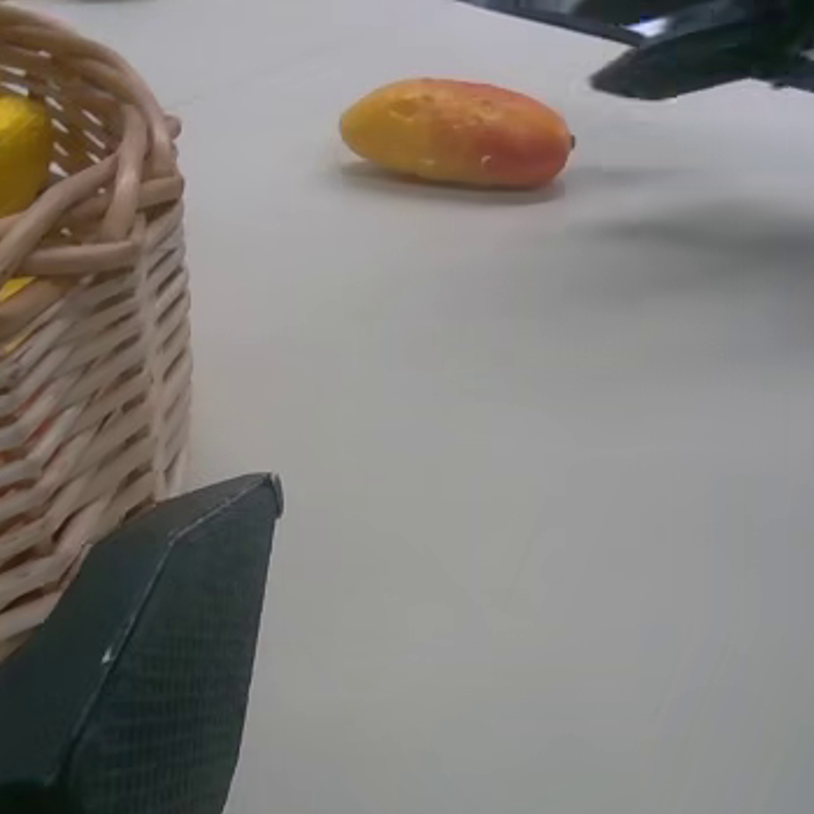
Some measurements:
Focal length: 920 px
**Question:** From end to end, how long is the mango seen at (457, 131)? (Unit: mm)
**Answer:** 107 mm

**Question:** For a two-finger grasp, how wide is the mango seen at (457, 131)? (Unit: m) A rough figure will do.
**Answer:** 0.04 m

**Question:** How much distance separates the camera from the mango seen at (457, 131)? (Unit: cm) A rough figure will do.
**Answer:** 41 cm

